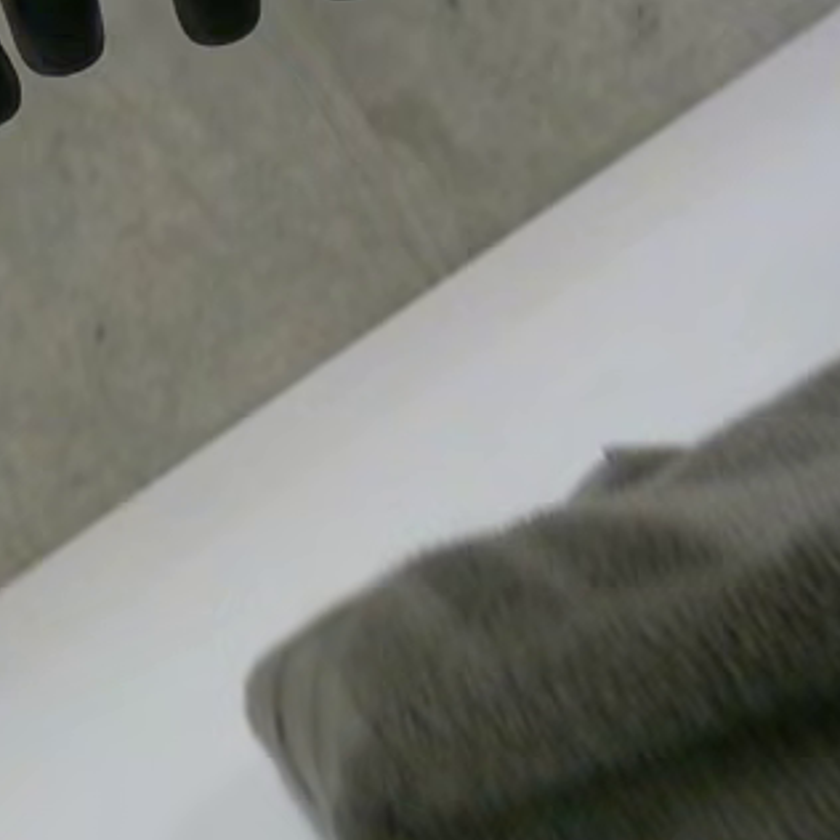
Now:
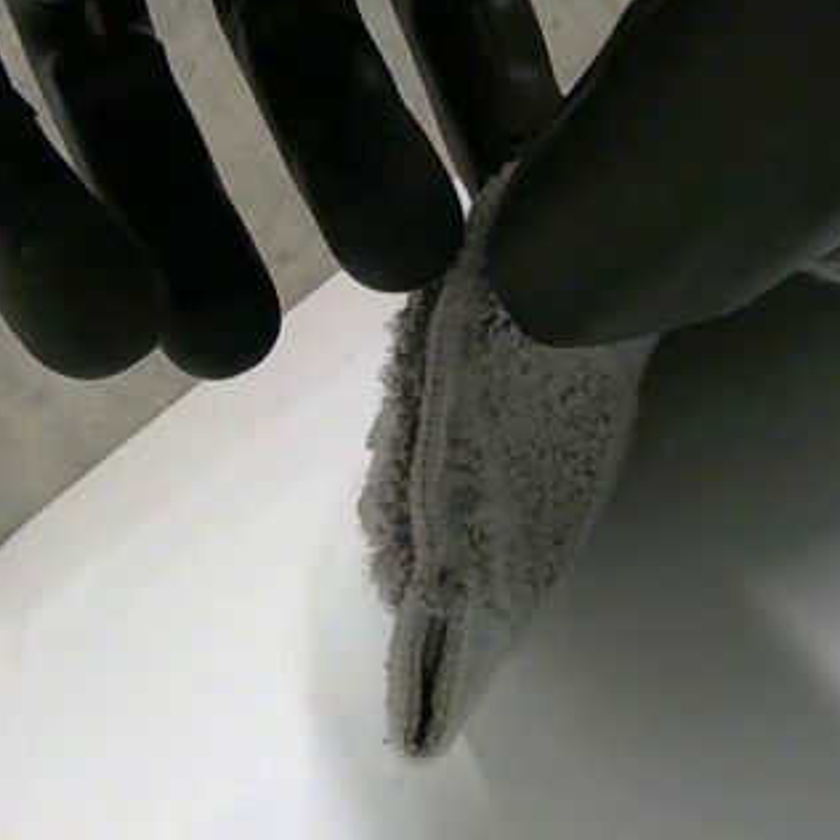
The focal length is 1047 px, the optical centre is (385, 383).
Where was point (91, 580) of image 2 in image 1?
out of view
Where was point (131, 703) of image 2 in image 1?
out of view
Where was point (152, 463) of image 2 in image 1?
out of view
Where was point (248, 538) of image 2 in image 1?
out of view
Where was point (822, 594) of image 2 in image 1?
out of view
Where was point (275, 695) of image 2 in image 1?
out of view
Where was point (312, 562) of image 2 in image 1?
out of view
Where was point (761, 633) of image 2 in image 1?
out of view
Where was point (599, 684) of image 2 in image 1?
out of view
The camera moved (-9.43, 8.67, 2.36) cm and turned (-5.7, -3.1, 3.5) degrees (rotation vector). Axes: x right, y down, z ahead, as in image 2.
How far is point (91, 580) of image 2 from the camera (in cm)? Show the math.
Match in image 1: out of view, so can't triangulate
Depth by eye ≈ 49.5 cm
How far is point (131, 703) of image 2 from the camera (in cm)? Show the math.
Match in image 1: out of view, so can't triangulate
Depth by eye ≈ 36.5 cm
